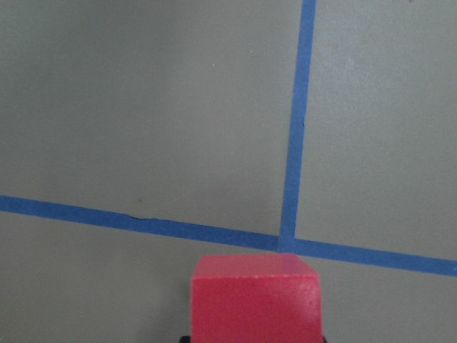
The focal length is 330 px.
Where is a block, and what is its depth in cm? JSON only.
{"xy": [259, 298], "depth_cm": 12.7}
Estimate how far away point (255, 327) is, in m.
0.126
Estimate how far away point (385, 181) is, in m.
0.206
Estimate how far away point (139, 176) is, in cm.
20.5
